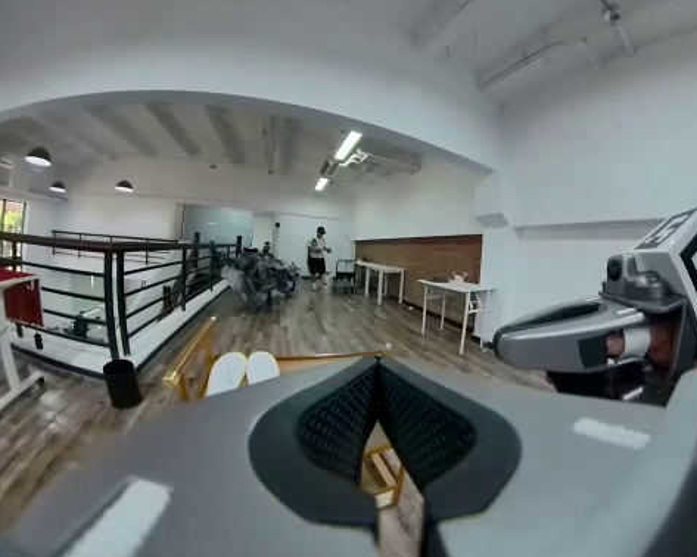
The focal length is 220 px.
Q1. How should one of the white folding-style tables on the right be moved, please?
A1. Please clear anything off the top first, then lift it by the tabletop edges and keep it level.

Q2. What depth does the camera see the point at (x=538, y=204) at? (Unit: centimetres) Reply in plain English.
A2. Seen from the camera, the point at (x=538, y=204) lies at a depth of 171 cm.

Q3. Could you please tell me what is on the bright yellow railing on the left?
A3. The railing on the left is actually black rather than bright yellow.

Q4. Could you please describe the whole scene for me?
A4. This is a wide view of a bright indoor space with white walls, a wood-look floor and a railing on the left. A person stands towards the back near some white tables, and dark equipment is gathered by the railing. Grey and black gripper parts fill the foreground, with another gripper device visible on the right.

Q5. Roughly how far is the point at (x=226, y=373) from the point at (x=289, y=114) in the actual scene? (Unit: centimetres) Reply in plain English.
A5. The estimated distance from the point at (x=289, y=114) to the point at (x=226, y=373) is 179 cm.

